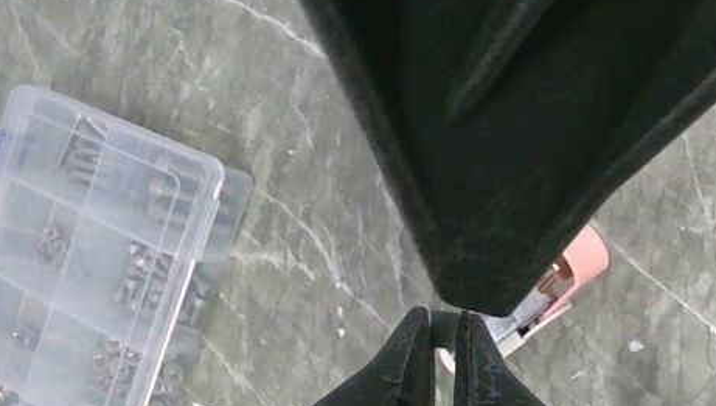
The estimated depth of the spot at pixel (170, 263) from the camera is 34.6 cm.
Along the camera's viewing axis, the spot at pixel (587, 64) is 7.5 cm out.
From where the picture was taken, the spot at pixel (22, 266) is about 38.6 cm away.
